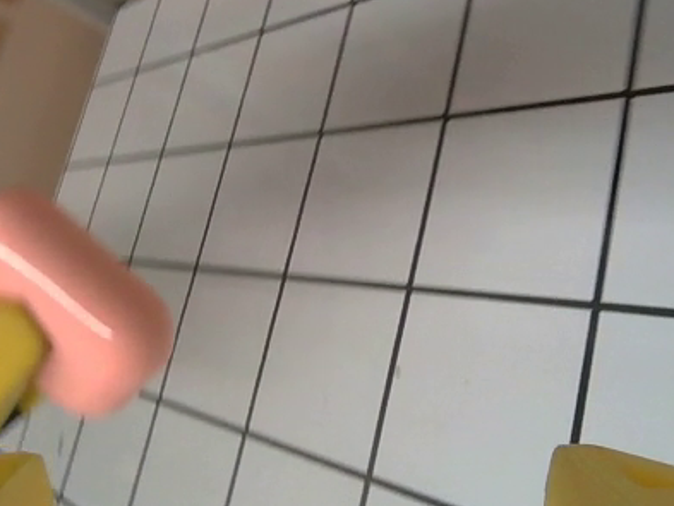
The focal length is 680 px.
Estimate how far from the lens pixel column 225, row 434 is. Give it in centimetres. 43
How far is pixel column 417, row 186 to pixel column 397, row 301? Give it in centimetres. 7
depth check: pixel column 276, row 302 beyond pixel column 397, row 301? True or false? True.
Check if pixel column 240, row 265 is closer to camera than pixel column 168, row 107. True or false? True.
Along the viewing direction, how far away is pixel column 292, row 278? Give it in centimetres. 43
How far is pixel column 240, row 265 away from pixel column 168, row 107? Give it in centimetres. 22
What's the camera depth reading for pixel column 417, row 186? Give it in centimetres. 39
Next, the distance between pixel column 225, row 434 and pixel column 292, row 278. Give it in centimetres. 11
